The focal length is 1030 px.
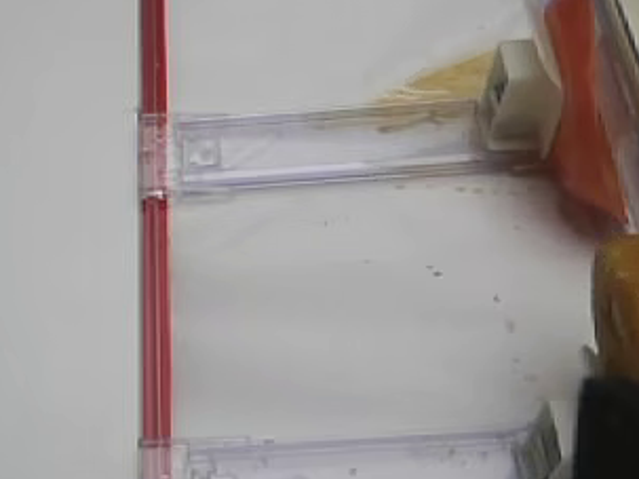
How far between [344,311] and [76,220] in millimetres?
94

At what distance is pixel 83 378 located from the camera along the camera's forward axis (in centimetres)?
31.4

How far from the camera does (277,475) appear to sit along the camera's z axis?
12.00 inches

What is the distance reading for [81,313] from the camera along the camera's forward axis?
32.5 cm

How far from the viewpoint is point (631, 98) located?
358mm

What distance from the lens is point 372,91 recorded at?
14.69 inches

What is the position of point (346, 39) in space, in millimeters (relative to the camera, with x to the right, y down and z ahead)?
(10, -74, 384)

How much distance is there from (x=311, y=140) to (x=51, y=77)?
3.87 inches

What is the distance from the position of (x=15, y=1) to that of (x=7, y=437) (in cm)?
17.3

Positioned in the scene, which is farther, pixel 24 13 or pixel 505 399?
pixel 24 13

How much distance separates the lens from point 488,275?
0.34m

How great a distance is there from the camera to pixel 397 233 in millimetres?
345

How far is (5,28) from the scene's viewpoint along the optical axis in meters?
0.38

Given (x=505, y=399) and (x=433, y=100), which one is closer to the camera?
(x=505, y=399)

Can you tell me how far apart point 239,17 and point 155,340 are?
135 mm

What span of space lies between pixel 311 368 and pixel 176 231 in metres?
0.07

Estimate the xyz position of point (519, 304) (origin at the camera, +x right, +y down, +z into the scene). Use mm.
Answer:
(62, 20, 334)

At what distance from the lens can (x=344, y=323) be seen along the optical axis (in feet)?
1.08

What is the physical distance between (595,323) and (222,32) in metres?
0.18

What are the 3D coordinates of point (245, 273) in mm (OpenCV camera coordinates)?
(-24, 11, 336)
